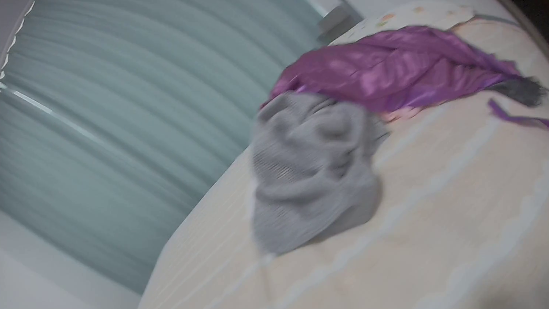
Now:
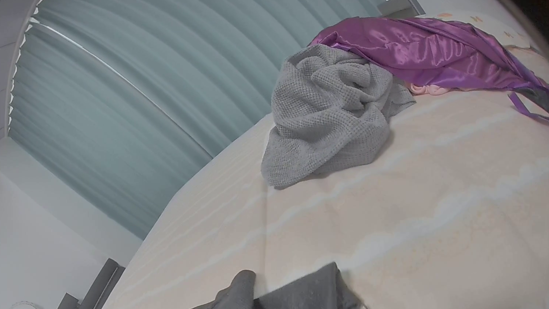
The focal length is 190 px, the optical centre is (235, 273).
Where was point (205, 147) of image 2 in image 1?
[184, 195]
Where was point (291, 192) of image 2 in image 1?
[291, 261]
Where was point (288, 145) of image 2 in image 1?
[277, 211]
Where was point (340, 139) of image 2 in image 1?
[335, 207]
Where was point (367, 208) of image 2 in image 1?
[377, 285]
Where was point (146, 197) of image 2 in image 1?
[135, 252]
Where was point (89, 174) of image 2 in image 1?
[76, 237]
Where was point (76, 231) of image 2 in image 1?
[71, 295]
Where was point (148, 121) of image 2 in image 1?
[125, 179]
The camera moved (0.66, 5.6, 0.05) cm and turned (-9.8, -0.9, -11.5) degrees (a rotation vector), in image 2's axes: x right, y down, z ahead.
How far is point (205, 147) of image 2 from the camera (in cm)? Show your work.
Match in image 1: (184, 195)
Lens distortion: too large to triangulate
Depth: about 132.8 cm
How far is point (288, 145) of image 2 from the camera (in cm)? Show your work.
Match in image 1: (277, 211)
Lens distortion: too large to triangulate
Depth: about 19.4 cm
